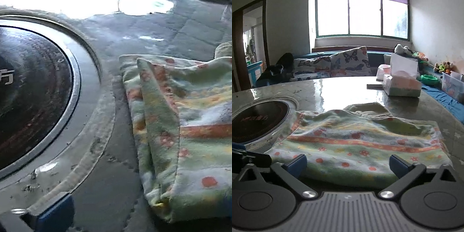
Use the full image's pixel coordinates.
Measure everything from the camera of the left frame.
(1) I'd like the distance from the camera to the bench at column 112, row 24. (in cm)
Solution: 35.3cm
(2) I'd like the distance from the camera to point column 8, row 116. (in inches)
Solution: 9.0in
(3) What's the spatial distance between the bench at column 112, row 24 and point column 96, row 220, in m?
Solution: 0.256m
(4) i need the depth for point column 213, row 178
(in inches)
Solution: 6.8in
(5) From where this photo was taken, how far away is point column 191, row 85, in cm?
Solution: 25.6cm
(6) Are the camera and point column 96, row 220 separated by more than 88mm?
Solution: yes
